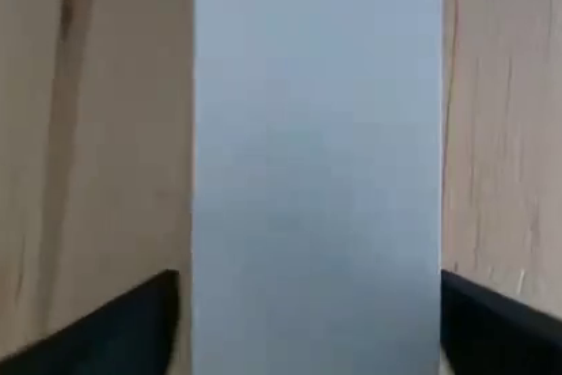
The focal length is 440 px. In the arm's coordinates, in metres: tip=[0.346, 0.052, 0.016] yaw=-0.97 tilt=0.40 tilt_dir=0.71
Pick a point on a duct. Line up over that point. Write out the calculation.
Duct: at (315, 174)
Spot straight below the gripper: (308, 291)
Error right in the picture ≈ 0.000 m
Error up in the picture ≈ 0.027 m
Picture right, in the arm's axes = (cos(yaw), sin(yaw)) = (cos(-0.97), sin(-0.97)) = (0.565, -0.825)
Picture up, in the arm's axes = (-sin(yaw), cos(yaw)) = (0.825, 0.565)
Move = error right × picture right + error up × picture up = 0.000 × (0.565, -0.825) + 0.027 × (0.825, 0.565) = (0.022, 0.015) m
Target = tip + move = (0.346, 0.052) + (0.022, 0.015) = (0.368, 0.067) m
Length of the move = √(0.022² + 0.015²) = 0.027 m
Lined up already (within 0.02 m)? 0.027 ≥ 0.02, so no
